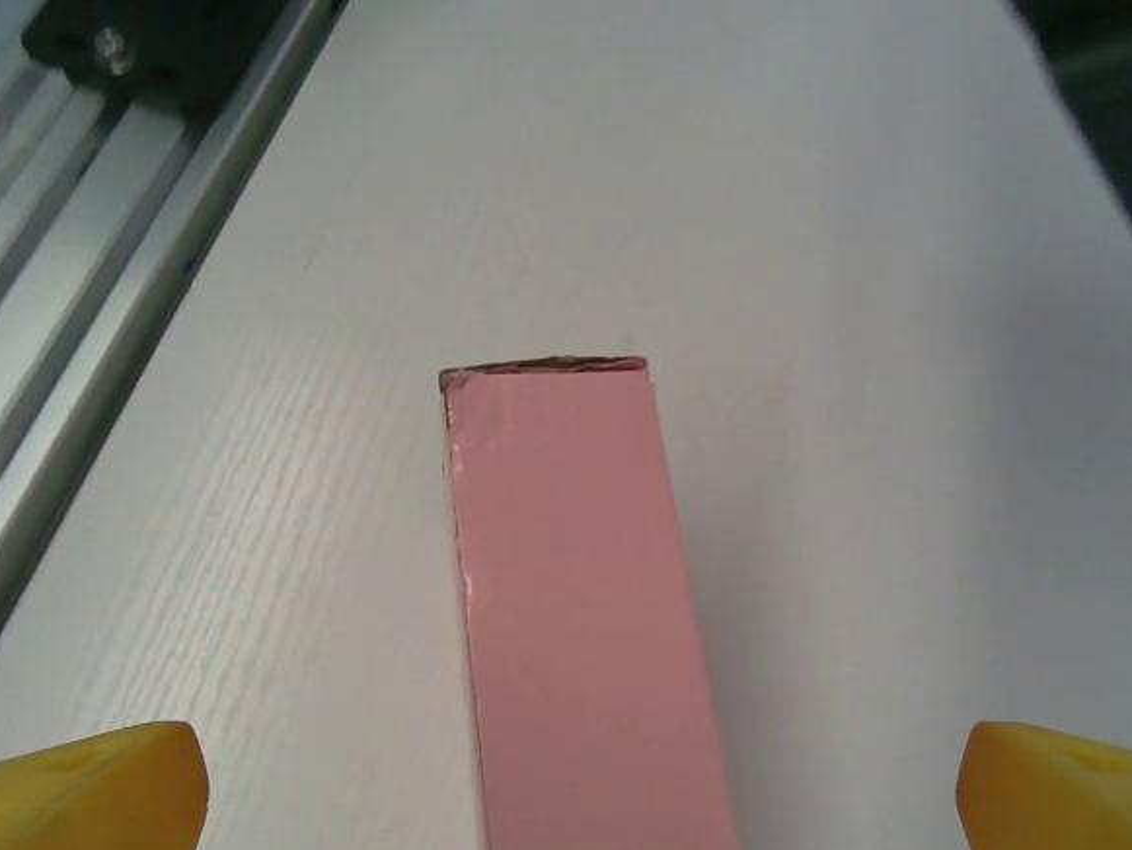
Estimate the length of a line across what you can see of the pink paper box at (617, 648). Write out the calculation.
Real span ≈ 3.9 cm
Opposite edges: (470, 663), (699, 641)
Span in the image = √((699 − 470)² + (663 − 641)²) = 230 px
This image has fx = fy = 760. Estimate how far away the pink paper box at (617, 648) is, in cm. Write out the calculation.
Distance from the camera = focal length × real span / span in the image = 760 × 3.9 / 230 = 12.9 cm
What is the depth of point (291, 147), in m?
0.280
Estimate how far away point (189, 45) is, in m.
0.274
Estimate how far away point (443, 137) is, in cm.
28.8
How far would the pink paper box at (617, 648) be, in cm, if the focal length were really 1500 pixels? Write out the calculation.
Distance from the camera = focal length × real span / span in the image = 1500 × 3.9 / 230 = 25.4 cm
